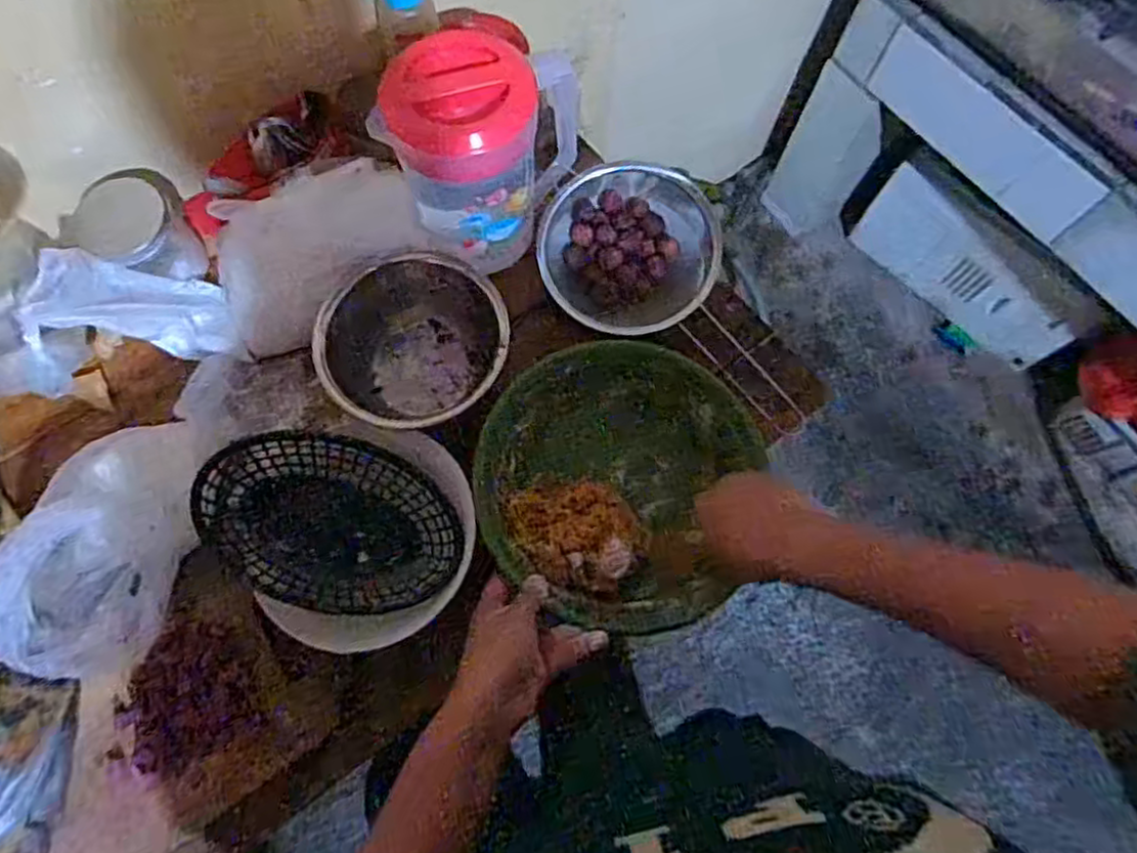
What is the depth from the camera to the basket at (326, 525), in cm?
60.2
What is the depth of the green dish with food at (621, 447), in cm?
64.3
